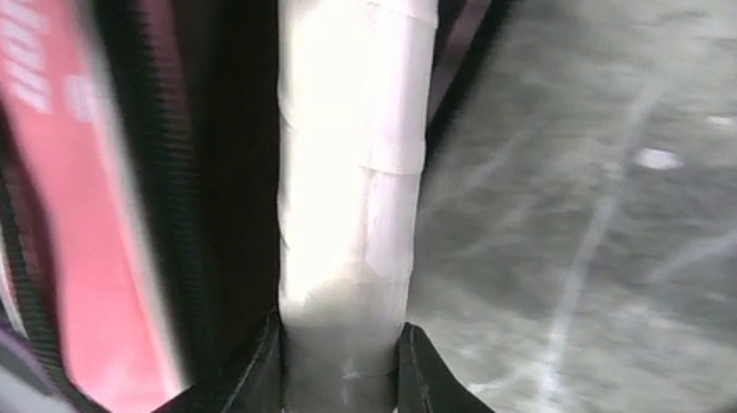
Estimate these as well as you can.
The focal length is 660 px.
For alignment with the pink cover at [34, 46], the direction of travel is left.
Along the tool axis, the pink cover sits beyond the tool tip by 3.7cm.
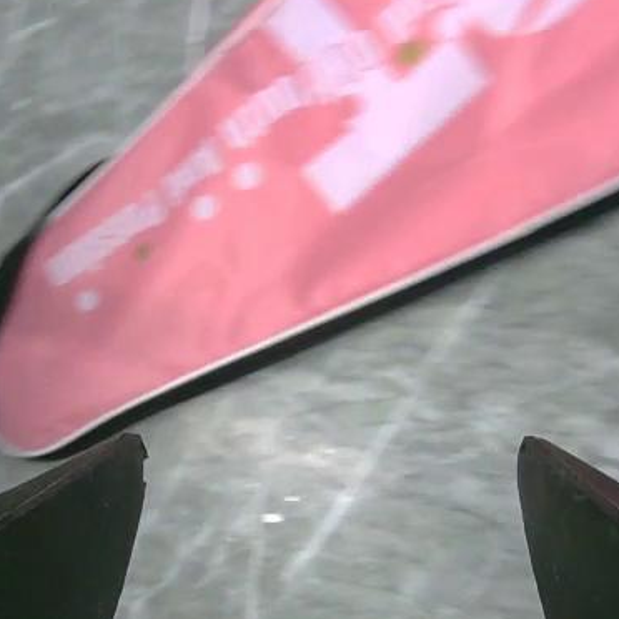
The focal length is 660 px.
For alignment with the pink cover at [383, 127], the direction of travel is right.
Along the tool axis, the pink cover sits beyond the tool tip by 17.5cm.
